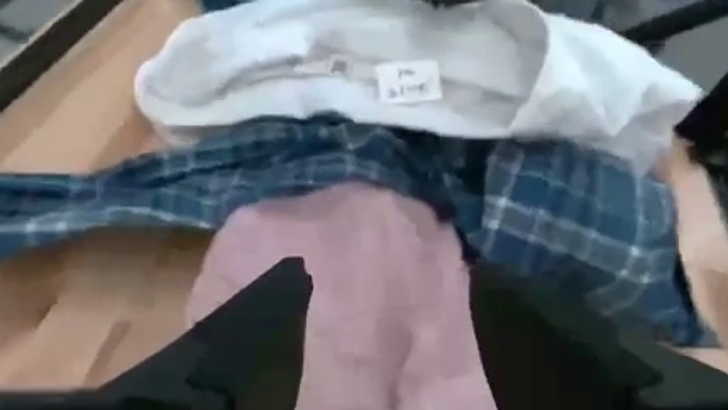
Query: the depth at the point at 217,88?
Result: ~0.482 m
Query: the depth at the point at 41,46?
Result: ~0.535 m
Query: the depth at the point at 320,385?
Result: ~0.345 m
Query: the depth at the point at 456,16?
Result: ~0.469 m
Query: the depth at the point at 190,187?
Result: ~0.424 m
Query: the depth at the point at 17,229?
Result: ~0.354 m
